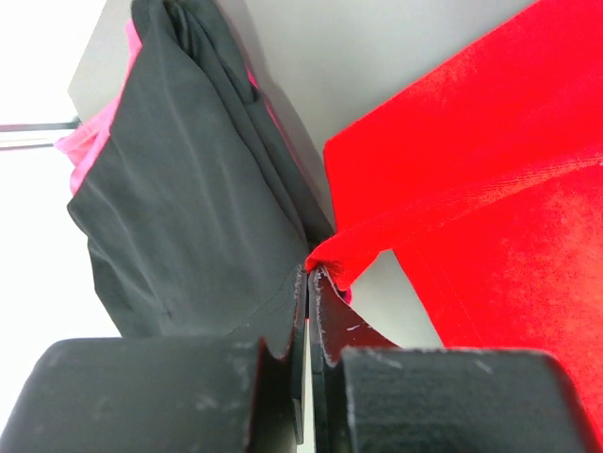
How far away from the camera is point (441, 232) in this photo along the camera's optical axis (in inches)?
7.59

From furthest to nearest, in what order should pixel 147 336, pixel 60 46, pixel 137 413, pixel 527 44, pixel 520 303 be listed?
pixel 60 46
pixel 147 336
pixel 520 303
pixel 527 44
pixel 137 413

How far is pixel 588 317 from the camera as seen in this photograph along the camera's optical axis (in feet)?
0.544

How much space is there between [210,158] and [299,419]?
150 mm

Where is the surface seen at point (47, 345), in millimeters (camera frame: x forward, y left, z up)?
(332, 236, -108)

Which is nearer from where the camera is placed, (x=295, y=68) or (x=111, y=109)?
(x=295, y=68)

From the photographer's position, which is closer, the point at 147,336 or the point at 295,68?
the point at 295,68

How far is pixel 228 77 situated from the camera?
0.204 m

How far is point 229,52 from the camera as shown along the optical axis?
20.3 centimetres

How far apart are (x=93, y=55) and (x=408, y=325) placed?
349mm

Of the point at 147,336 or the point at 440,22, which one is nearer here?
the point at 440,22

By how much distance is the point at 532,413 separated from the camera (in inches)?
1.17

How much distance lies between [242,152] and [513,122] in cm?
12.7

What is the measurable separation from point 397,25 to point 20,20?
292mm

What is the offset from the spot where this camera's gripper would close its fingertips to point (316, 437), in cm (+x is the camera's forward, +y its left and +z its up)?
(-7.7, -0.1, -2.2)

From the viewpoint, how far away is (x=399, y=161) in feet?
0.635

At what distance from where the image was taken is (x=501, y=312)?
18.7 cm

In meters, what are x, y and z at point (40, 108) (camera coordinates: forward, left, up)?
(0.379, 0.277, 0.124)

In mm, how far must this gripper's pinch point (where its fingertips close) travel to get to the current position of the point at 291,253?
26

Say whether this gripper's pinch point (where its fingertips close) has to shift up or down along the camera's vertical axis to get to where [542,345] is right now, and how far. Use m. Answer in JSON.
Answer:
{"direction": "down", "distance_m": 0.039}

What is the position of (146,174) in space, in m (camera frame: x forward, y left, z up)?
(0.240, 0.105, 0.035)

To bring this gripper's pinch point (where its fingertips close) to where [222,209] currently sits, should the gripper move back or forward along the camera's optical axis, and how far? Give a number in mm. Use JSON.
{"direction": "forward", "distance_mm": 45}

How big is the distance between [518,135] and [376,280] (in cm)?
10.9

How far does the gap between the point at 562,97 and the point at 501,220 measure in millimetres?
58

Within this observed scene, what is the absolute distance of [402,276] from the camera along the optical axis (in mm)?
213

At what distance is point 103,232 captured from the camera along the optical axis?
29.2 centimetres

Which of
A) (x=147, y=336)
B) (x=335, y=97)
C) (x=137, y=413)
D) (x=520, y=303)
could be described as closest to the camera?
(x=137, y=413)
